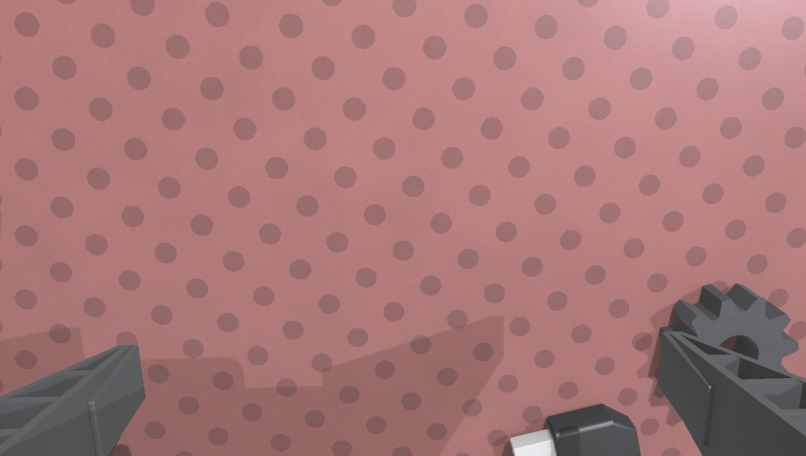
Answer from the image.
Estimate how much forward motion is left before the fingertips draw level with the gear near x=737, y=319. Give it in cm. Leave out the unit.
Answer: 3.4
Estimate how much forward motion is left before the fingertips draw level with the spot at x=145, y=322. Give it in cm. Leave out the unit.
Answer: 4.0
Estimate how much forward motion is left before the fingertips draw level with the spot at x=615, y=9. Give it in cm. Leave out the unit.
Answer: 4.5
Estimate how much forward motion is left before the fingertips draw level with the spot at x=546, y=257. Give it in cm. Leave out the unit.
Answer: 4.4
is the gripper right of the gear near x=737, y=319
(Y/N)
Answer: N.
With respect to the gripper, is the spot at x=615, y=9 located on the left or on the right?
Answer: right
